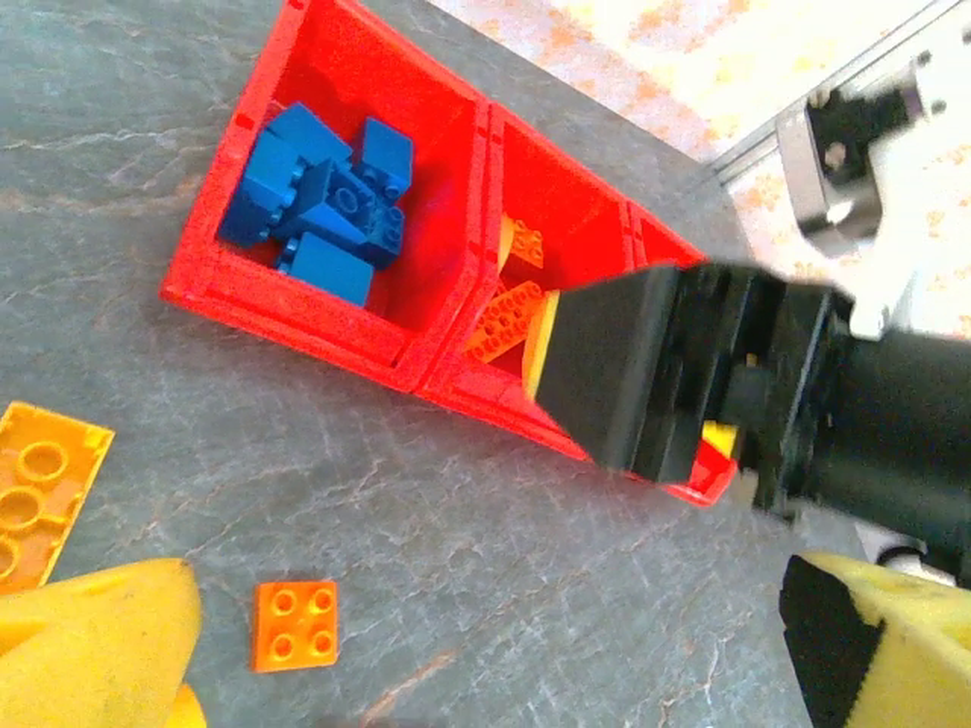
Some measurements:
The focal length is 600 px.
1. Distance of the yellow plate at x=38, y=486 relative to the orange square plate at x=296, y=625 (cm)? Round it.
Just about 10 centimeters.
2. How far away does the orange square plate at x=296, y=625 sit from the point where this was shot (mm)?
That's 235 millimeters.
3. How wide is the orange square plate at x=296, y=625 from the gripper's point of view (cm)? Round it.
About 3 centimeters across.
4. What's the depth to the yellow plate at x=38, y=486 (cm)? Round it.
Around 19 centimeters.
